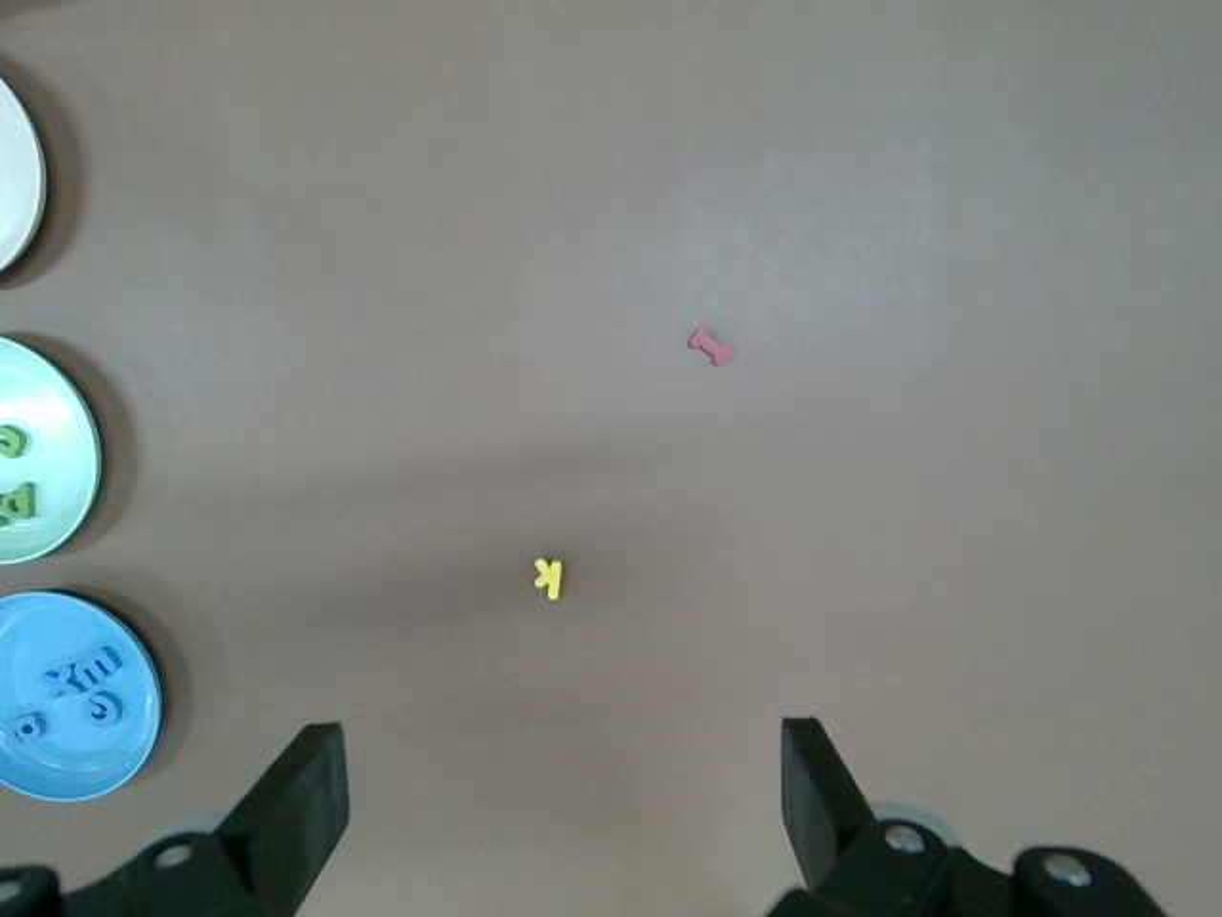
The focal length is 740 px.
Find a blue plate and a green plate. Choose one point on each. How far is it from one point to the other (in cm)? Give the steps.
Blue plate: at (79, 677), depth ≈ 65.5 cm
Green plate: at (48, 434), depth ≈ 64.2 cm
Offset across the image ≈ 21.7 cm
Depth offset = 65.5 - 64.2 = 1.3 cm
Straight-line distance = sqrt(offset across the image^2 + depth offset^2) = sqrt(21.7^2 + 1.3^2) = 21.7 cm
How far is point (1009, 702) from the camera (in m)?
0.629
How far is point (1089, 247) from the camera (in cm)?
56.8
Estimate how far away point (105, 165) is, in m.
0.609
